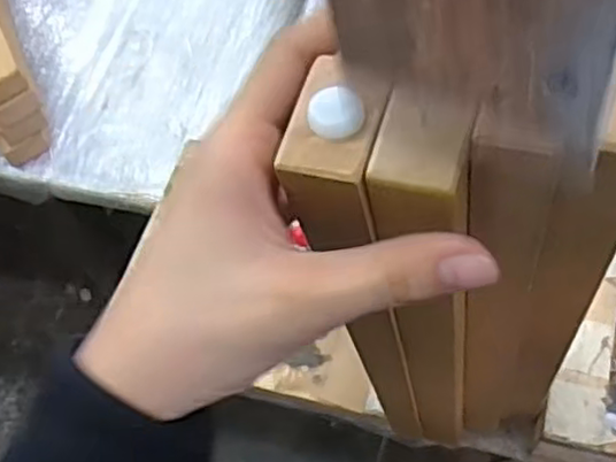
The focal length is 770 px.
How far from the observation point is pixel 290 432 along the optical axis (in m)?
1.491

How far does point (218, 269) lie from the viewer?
22.4 centimetres

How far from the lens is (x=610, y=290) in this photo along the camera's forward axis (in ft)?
2.001

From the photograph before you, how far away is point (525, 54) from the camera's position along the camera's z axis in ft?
0.530

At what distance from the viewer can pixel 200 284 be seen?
0.224 m

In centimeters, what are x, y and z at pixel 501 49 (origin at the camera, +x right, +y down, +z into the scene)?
(4.1, -3.8, 16.4)

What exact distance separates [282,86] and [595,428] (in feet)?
1.385

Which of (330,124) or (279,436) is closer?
(330,124)

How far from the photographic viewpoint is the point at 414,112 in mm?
228

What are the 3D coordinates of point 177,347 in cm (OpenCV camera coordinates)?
(-3.7, 3.4, 22.4)

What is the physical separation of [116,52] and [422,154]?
807 mm

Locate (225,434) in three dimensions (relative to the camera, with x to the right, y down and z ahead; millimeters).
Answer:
(-161, 400, 1505)

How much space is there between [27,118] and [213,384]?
2.302 feet

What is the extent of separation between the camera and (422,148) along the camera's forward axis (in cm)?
22.3

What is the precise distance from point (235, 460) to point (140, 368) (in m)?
1.351

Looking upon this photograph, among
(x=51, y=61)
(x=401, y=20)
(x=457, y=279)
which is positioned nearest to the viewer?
(x=401, y=20)

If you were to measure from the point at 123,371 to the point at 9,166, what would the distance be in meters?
0.732

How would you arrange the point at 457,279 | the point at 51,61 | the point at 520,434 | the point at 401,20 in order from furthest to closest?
the point at 51,61 > the point at 520,434 > the point at 457,279 > the point at 401,20

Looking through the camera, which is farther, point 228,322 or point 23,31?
point 23,31

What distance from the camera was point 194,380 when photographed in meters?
0.225

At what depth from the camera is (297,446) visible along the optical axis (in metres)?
1.481

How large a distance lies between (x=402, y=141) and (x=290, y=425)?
133.4 cm

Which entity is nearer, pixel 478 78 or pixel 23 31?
pixel 478 78
